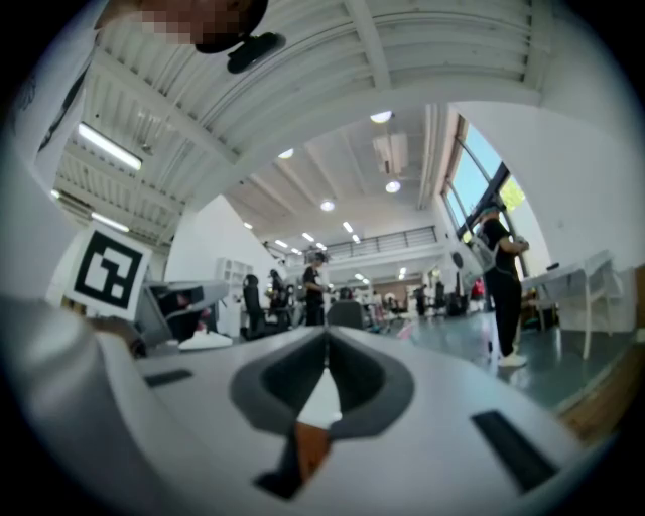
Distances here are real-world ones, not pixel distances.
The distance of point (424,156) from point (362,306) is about 4.92 m.
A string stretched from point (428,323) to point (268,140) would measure 5.22 m.
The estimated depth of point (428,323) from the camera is 3.57 m.
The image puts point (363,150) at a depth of 4.80 m.
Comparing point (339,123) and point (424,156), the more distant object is point (424,156).
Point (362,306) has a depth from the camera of 1.58 m.
